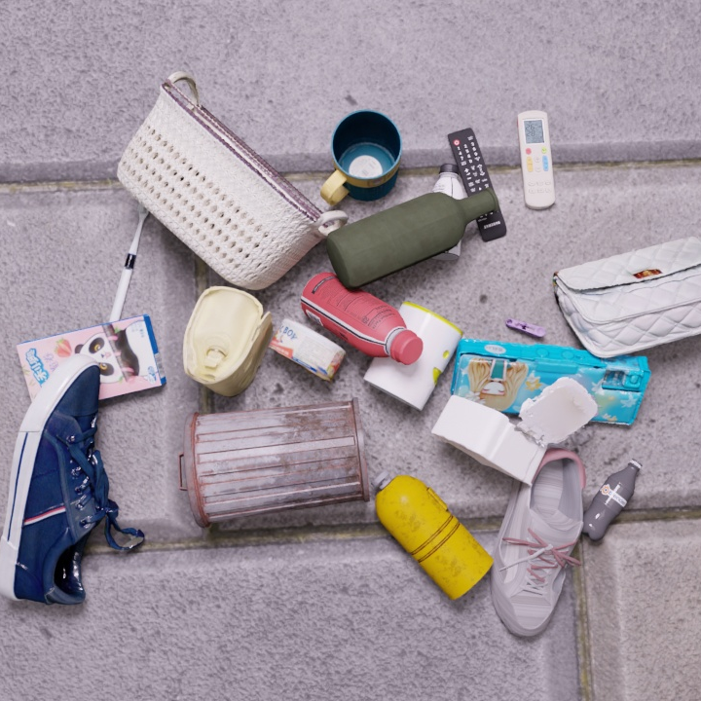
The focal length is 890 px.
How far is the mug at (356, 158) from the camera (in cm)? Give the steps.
Edges: (361, 110), (361, 201)
True size ≈ 10.9 cm
Size in pixels = 201 - 110 = 91 px
Distance from the camera = focal length × true size / size in pixels = 890 × 10.9 / 91 = 106.6 cm
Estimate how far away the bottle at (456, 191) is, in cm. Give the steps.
Edges: (447, 163), (454, 260)
True size ≈ 12.0 cm
Size in pixels = √((454 - 447)² + (260 - 163)²) = 97 px
Distance from the camera = focal length × true size / size in pixels = 890 × 12.0 / 97 = 110.1 cm
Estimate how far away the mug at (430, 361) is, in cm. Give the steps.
Edges: (435, 313), (392, 395)
True size ≈ 11.1 cm
Size in pixels = √((435 - 392)² + (395 - 313)²) = 93 px
Distance from the camera = focal length × true size / size in pixels = 890 × 11.1 / 93 = 106.2 cm
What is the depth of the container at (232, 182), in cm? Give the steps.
Edges: (144, 120), (300, 259)
True size ≈ 24.2 cm
Size in pixels = √((300 - 144)² + (259 - 120)²) = 209 px
Distance from the camera = focal length × true size / size in pixels = 890 × 24.2 / 209 = 103.1 cm
